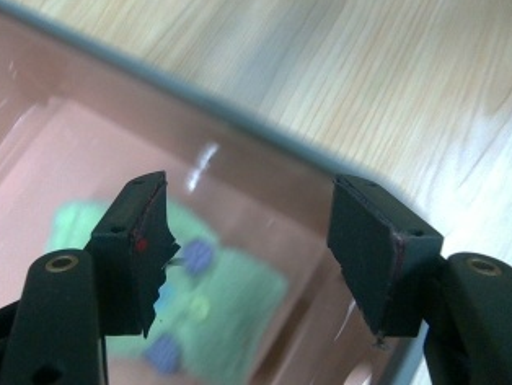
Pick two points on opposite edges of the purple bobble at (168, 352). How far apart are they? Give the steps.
Real size ≈ 1.3 cm
Opposite edges: (155, 366), (177, 344)
Apparent size = √((177 − 155)² + (366 − 344)²) = 31 px
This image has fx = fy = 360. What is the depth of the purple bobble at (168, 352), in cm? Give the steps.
Distance = focal length × real size ÷ apparent size = 360 × 1.3 ÷ 31 = 15.1 cm
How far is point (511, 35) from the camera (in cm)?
22.0
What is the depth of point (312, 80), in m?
0.231
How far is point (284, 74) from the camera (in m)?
0.235
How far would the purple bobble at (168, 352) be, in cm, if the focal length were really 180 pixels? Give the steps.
Distance = focal length × real size ÷ apparent size = 180 × 1.3 ÷ 31 = 7.5 cm
